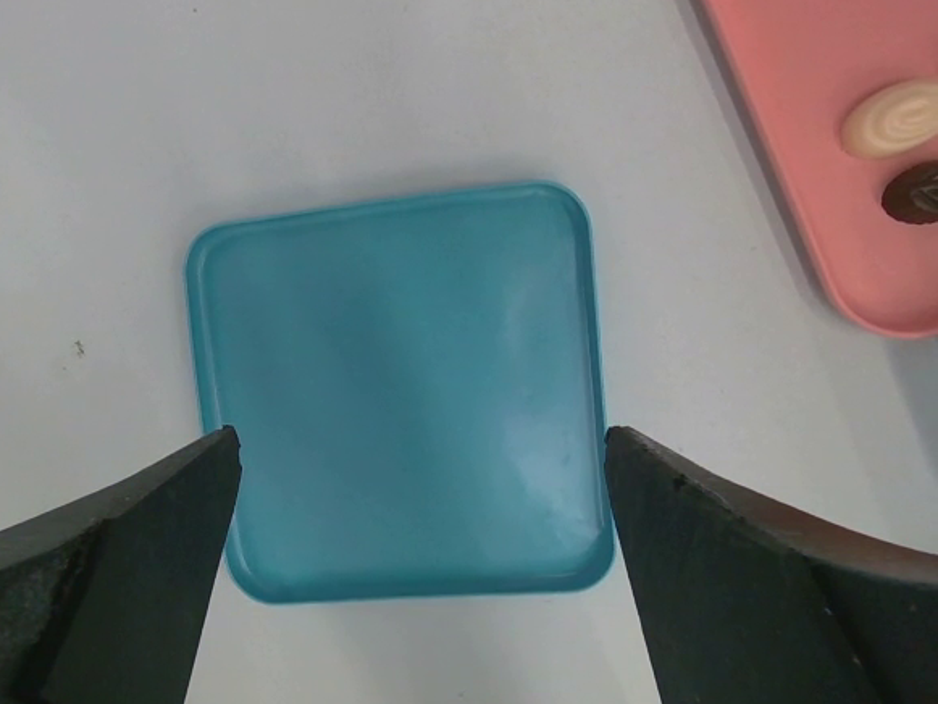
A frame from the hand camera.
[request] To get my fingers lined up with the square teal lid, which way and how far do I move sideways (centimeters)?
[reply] left: 1 centimeter
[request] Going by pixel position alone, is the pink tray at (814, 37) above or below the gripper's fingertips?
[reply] above
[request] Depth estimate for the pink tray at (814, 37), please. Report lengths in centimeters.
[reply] 25 centimeters
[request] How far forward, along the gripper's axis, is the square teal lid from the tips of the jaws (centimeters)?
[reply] 11 centimeters
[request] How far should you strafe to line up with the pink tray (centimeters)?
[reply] right: 16 centimeters
